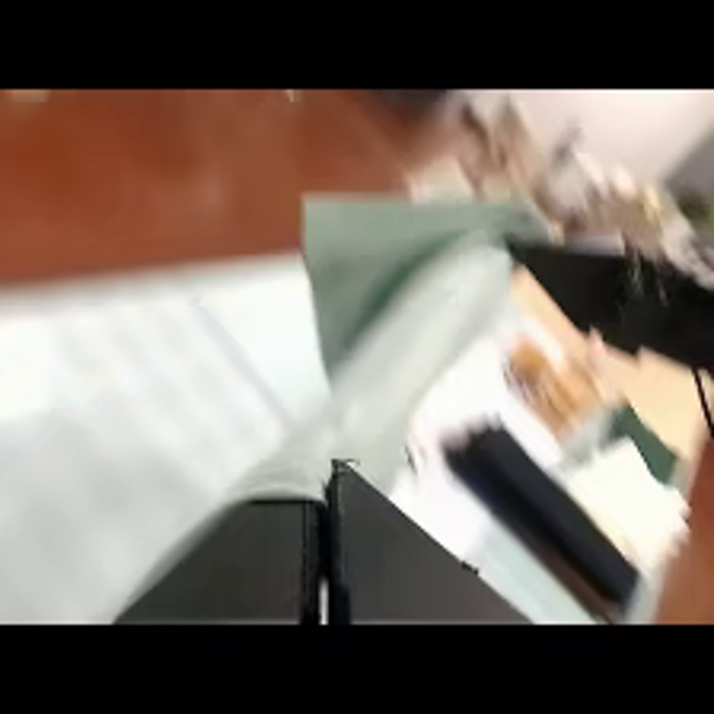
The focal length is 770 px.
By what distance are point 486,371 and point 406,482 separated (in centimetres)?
52.9

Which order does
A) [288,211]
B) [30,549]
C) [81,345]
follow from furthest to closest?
[288,211]
[81,345]
[30,549]

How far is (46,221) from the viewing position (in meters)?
1.029

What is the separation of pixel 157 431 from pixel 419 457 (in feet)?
1.505

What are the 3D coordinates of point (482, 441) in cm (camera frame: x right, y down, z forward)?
(24.3, 11.7, 124.0)

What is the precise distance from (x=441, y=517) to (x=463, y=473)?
0.457ft

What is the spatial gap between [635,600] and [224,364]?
0.765 meters

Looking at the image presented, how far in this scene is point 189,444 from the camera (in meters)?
0.883

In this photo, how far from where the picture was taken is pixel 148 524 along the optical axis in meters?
0.773

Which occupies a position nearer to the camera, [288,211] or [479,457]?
[479,457]

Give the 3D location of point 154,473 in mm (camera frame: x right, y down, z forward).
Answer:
(-191, 112, 822)

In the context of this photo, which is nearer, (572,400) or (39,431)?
(39,431)

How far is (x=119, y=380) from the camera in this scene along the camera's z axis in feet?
2.885

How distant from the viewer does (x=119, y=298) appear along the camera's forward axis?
0.989m

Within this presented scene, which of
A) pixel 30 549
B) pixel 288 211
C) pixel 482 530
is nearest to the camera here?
pixel 30 549

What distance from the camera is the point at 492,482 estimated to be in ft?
3.965

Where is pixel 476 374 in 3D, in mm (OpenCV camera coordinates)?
(287, 11, 1531)

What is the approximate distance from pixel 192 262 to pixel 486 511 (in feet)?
1.951

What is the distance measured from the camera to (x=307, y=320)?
1251mm

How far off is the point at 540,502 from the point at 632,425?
82.3 centimetres

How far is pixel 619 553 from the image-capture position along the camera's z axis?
4.135 feet

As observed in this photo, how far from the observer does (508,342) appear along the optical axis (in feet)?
5.820

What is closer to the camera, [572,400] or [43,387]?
[43,387]
